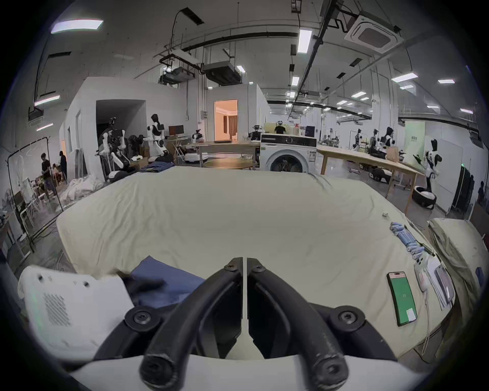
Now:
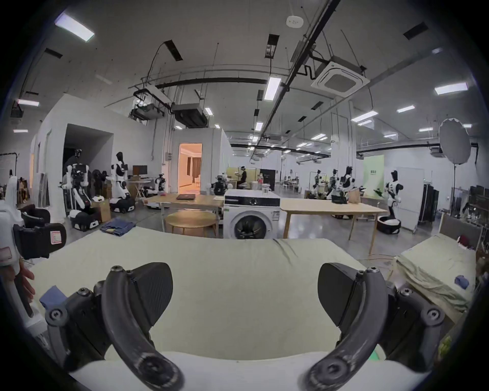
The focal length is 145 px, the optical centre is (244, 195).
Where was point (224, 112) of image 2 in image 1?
[257, 69]
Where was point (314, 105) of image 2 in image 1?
[352, 61]
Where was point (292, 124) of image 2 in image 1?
[330, 80]
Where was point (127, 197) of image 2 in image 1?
[165, 154]
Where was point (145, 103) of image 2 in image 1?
[173, 68]
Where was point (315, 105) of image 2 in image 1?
[353, 61]
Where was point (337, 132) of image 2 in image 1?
[377, 92]
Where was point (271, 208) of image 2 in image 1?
[308, 148]
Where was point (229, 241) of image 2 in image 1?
[265, 172]
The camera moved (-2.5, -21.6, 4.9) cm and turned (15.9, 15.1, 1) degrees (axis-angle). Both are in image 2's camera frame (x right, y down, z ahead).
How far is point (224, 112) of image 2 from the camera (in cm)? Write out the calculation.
Match in image 1: (257, 69)
Lens distortion: too large to triangulate
Depth by eye ≈ 815.1 cm
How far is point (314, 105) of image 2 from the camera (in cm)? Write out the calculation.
Match in image 1: (352, 61)
Lens distortion: too large to triangulate
Depth by eye ≈ 613.7 cm
